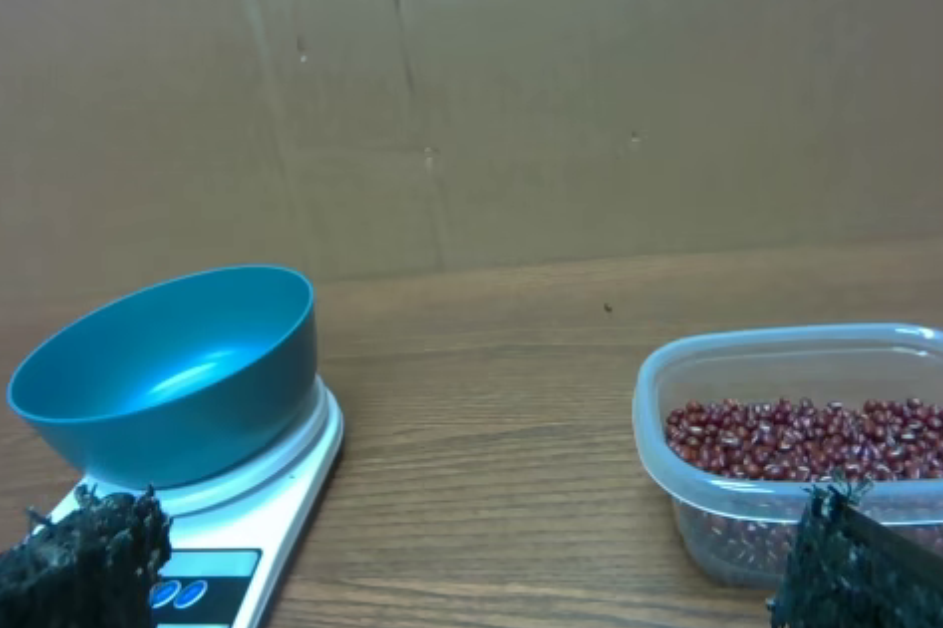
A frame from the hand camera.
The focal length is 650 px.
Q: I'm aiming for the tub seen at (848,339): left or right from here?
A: right
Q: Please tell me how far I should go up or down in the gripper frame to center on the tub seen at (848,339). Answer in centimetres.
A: down by 8.3
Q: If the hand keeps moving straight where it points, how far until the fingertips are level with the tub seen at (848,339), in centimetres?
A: 21.1
